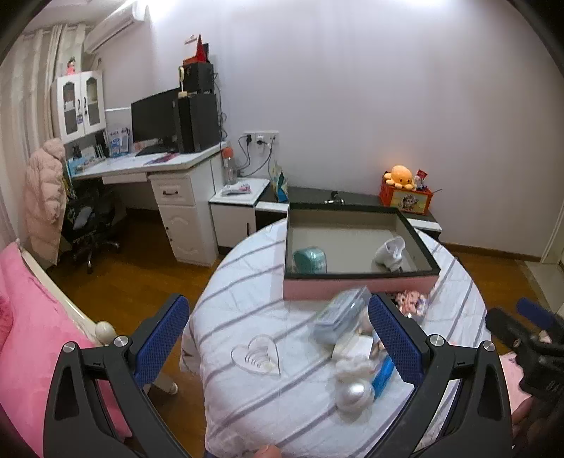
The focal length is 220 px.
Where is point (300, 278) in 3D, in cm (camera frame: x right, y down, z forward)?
(3.6, 6.9, 31.9)

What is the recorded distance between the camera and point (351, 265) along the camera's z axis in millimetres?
399

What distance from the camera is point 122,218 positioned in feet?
6.58

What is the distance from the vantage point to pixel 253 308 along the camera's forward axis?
326 mm

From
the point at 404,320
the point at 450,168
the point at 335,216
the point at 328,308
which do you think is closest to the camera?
the point at 404,320

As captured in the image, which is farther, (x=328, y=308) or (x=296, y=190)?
(x=296, y=190)

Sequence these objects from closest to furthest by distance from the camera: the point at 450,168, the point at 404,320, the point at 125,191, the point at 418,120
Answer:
the point at 404,320
the point at 418,120
the point at 450,168
the point at 125,191

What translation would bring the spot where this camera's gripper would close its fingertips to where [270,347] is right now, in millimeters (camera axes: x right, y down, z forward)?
(-8, 123, 137)

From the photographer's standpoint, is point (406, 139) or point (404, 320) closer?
point (404, 320)

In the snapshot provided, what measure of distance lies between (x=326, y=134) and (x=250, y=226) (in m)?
0.77

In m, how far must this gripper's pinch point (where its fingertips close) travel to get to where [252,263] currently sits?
0.29

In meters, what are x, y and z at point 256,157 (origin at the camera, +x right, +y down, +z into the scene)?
(-0.147, -0.528, 1.468)

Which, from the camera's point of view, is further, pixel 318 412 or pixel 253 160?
pixel 253 160

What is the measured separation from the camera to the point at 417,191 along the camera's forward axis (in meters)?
1.13

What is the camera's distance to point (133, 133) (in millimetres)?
1356

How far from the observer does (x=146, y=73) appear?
3.993 ft

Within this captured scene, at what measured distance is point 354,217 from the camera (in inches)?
20.02

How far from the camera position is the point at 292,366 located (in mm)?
242

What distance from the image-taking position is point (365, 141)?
1253 millimetres

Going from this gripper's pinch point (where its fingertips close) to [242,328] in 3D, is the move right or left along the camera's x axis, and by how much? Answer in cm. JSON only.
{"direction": "left", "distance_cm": 5.0}

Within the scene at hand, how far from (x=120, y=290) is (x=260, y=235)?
51.96 inches

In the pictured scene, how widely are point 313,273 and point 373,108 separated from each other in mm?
1294

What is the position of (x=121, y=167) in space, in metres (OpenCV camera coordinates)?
(-1.061, -0.444, 1.162)

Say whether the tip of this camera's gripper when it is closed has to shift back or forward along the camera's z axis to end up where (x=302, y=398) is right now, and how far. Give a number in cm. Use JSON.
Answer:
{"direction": "forward", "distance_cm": 7.3}

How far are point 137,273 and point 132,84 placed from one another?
5.422 ft

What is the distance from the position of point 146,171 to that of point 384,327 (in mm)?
1355

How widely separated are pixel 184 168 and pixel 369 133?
44.93 inches
